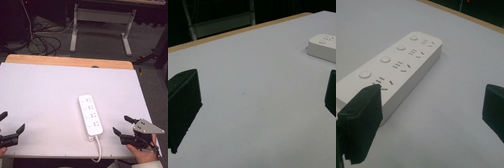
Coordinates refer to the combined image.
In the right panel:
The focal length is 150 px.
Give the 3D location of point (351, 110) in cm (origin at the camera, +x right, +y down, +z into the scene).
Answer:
(-3.1, 1.2, 6.8)

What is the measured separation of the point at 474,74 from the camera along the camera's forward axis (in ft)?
0.908

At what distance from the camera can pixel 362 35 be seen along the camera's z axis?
1.093 ft

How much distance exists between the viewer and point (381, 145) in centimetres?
16.3

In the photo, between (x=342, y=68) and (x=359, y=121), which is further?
(x=342, y=68)

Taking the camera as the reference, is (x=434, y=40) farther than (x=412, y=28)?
No

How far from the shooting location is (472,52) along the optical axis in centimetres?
33.2

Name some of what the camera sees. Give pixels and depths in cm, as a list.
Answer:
- power strip [390, 70]: 20.7 cm

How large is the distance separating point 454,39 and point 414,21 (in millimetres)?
131

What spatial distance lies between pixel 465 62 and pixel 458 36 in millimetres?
110

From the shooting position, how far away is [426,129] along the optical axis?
184 millimetres

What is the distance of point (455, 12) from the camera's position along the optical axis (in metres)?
0.572

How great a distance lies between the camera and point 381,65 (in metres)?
0.213

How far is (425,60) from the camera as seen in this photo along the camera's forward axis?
0.770 ft

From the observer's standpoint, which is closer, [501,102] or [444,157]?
[501,102]

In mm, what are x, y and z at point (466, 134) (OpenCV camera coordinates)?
(57, 61, 187)

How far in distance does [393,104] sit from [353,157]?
116 mm

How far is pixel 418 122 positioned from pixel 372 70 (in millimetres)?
92
